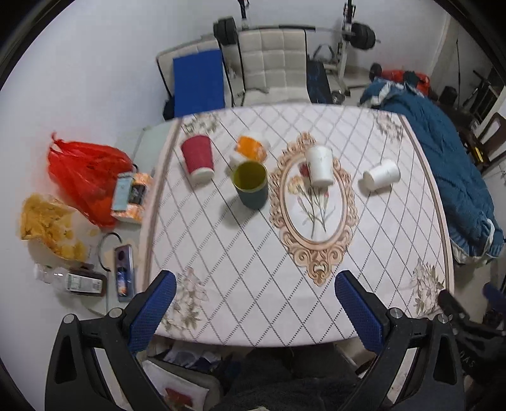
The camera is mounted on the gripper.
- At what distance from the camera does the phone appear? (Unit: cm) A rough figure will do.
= 44
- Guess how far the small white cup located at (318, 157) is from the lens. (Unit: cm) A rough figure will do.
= 41
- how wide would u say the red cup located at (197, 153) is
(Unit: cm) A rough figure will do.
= 7
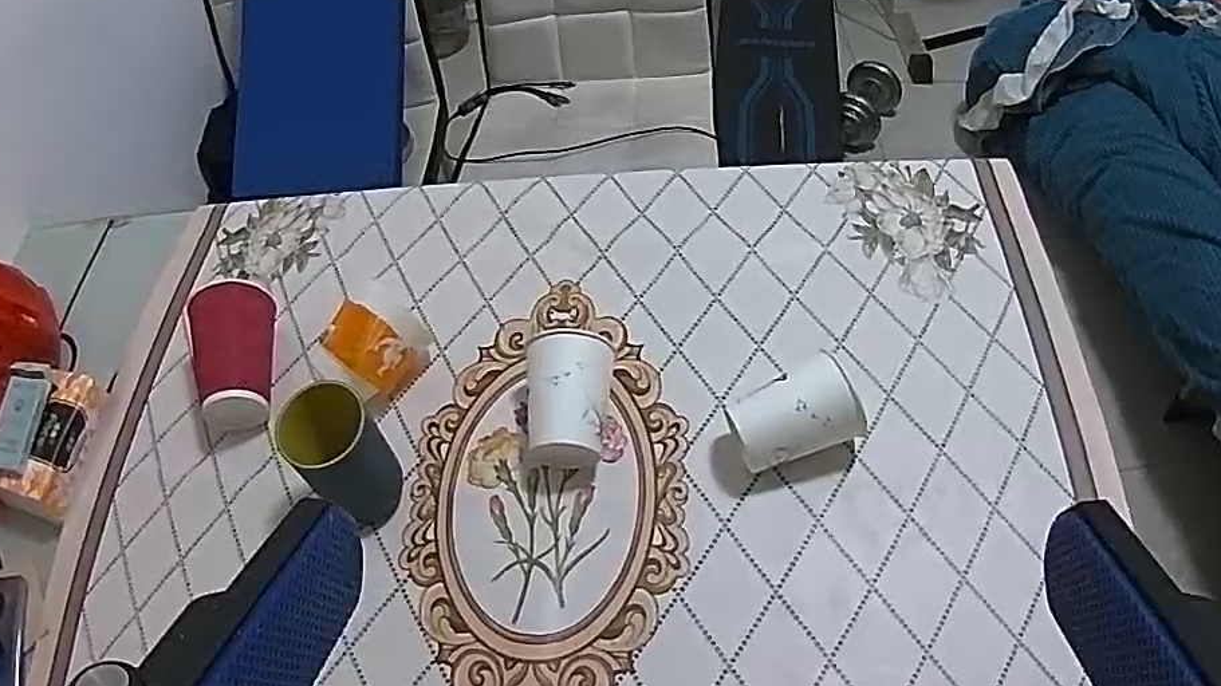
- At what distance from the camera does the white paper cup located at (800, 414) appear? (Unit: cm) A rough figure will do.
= 57
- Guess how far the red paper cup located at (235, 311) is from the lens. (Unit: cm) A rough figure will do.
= 62
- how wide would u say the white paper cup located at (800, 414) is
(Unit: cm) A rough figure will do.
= 6
